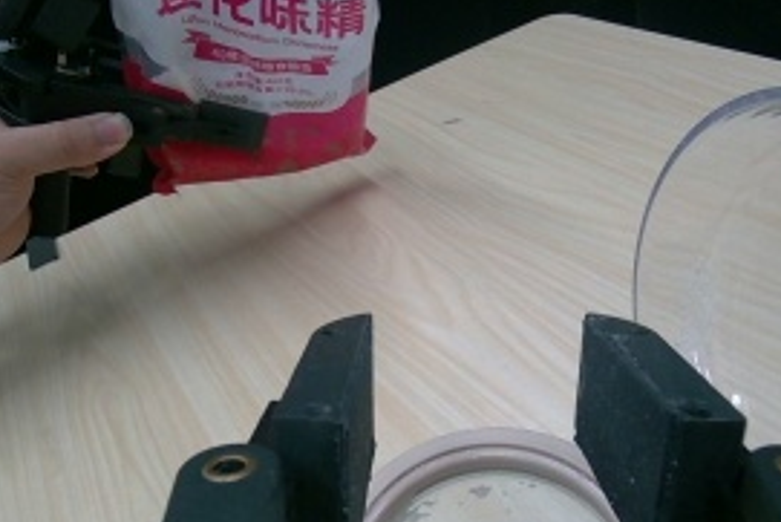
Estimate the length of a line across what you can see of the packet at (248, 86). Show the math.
Actual size ≈ 12.7 cm
Edges: (128, 86), (367, 86)
Size in the image = 367 - 128 = 239 px
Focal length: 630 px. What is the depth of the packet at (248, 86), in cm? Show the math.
Depth = focal length × actual size / size in the image = 630 × 12.7 / 239 = 33.5 cm
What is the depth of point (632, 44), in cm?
53.8
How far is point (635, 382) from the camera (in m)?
0.083
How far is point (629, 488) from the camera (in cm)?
8.4
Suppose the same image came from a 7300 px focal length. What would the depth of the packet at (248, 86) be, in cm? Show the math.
Depth = focal length × actual size / size in the image = 7300 × 12.7 / 239 = 387.9 cm
